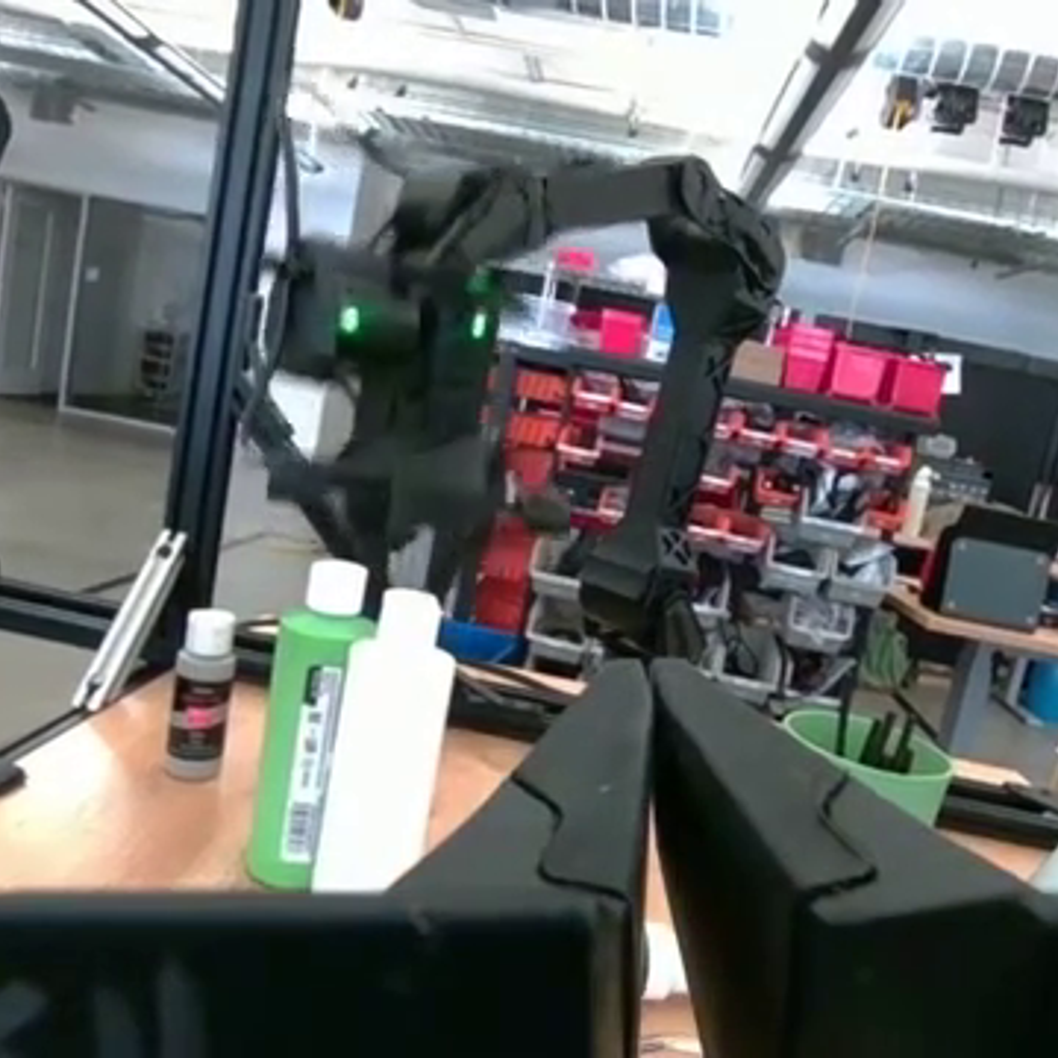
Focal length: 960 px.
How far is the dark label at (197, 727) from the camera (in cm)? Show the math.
Actual span ~ 4.7 cm
Opposite edges: (194, 758), (203, 682)
Apparent span = sqrt((203 - 194)**2 + (758 - 682)**2) = 77 px
Distance from the camera = focal length * actual span / apparent span = 960 * 4.7 / 77 = 58.6 cm
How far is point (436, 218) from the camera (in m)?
0.523
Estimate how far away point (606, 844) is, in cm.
6.4
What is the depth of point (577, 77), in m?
4.118
